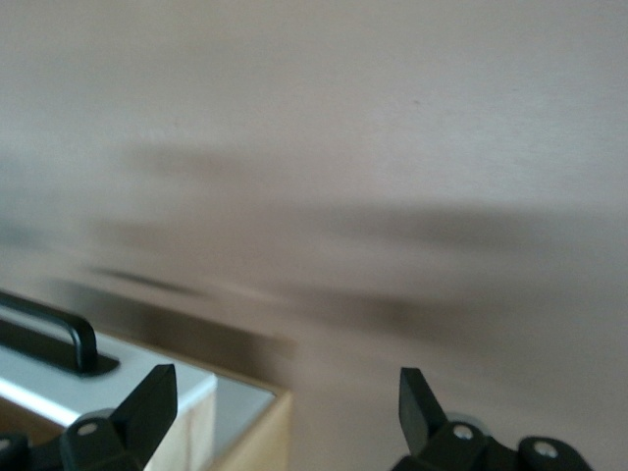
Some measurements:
The handle: less than 200 mm from camera? If it isn't there, say 'unknown'. no
What depth would a depth sensor at the camera report for the point at x=442, y=194? Reply in plain English. 306 mm.
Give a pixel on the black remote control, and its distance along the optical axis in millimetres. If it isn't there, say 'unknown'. unknown
What's the range from the camera to the point at x=241, y=318? Reply in plain English. I'd say 400 mm.
